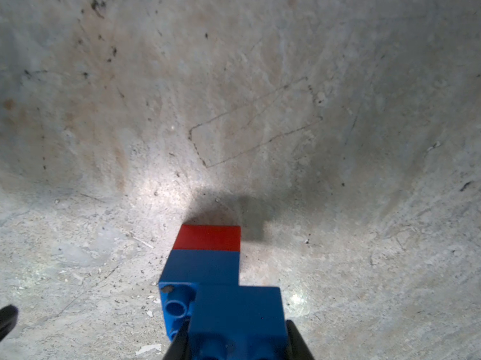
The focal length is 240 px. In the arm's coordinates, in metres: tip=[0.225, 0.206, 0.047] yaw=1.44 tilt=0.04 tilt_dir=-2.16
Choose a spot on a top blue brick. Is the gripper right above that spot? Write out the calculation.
Top blue brick: at (238, 315)
Spot straight below the gripper: (234, 334)
Offset right in the image: about 0.001 m
Offset up in the image: about 0.015 m
Image right, in the arm's axes = (cos(yaw), sin(yaw)) = (cos(1.44), sin(1.44)) = (0.130, 0.991)
Image up, in the arm's axes = (-sin(yaw), cos(yaw)) = (-0.991, 0.130)
Move = offset right * image right + offset up * image up = 0.001 * (0.130, 0.991) + 0.015 * (-0.991, 0.130) = (-0.015, 0.003) m
Goal = tip + move = (0.225, 0.206) + (-0.015, 0.003) = (0.210, 0.209) m
Distance to move = sqrt((-0.015)^2 + 0.003^2) = 0.015 m
Lined up (within 0.02 m)? 0.015 < 0.02, so yes
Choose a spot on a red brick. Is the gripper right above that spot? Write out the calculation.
Red brick: at (209, 238)
Spot straight below the gripper: (234, 334)
Offset right in the image: about -0.013 m
Offset up in the image: about 0.017 m
Image right, in the arm's axes = (cos(yaw), sin(yaw)) = (cos(1.44), sin(1.44)) = (0.130, 0.991)
Image up, in the arm's axes = (-sin(yaw), cos(yaw)) = (-0.991, 0.130)
Move = offset right * image right + offset up * image up = -0.013 * (0.130, 0.991) + 0.017 * (-0.991, 0.130) = (-0.019, -0.011) m
Goal = tip + move = (0.225, 0.206) + (-0.019, -0.011) = (0.206, 0.195) m
Distance to move = sqrt((-0.019)^2 + (-0.011)^2) = 0.022 m
Lined up (within 0.02 m)? 0.022 >= 0.02, so no
